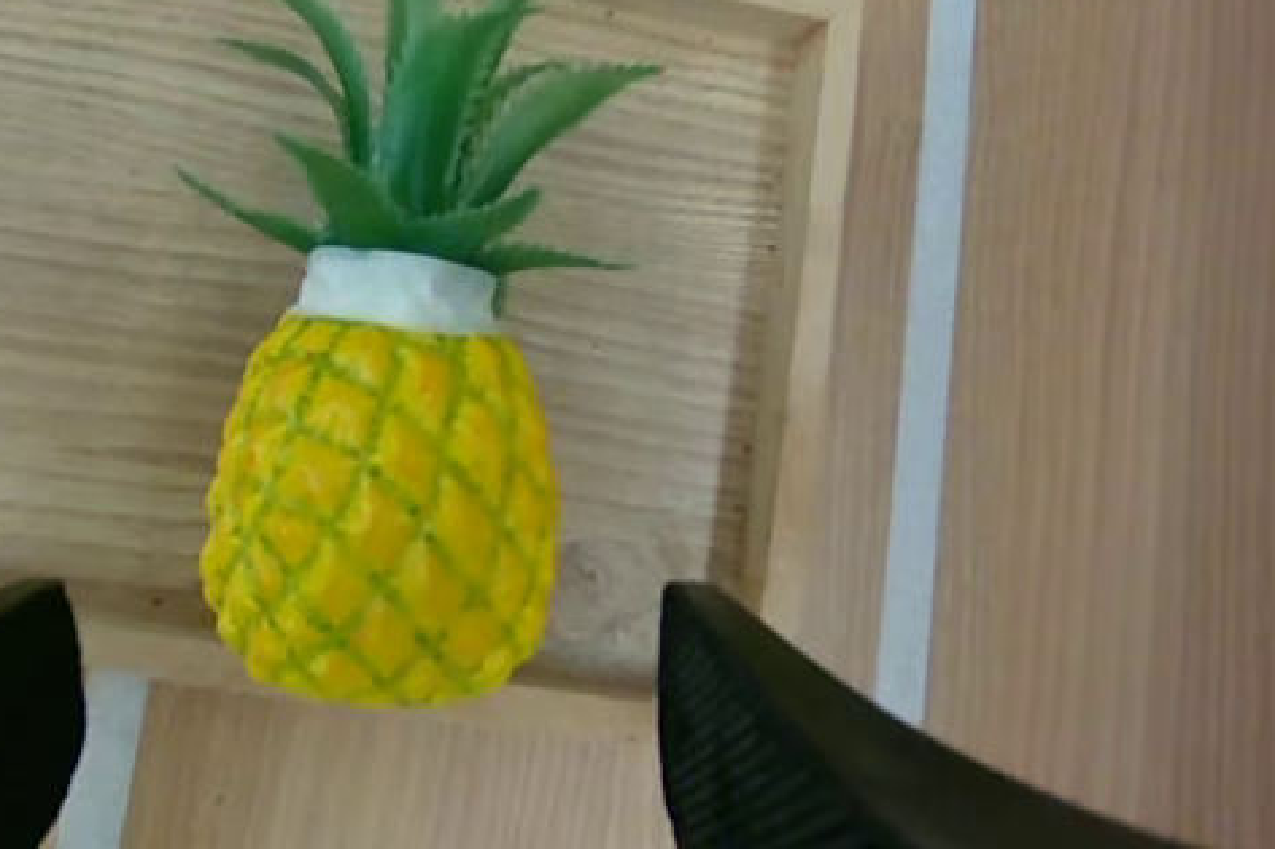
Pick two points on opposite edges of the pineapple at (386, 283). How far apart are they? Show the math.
True size ≈ 11.3 cm
Opposite edges: (305, 694), (442, 4)
Size in pixels = √((442 - 305)² + (694 - 4)²) = 703 px
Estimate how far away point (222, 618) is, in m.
0.164
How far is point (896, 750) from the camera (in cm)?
7.5
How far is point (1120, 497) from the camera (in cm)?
24.3
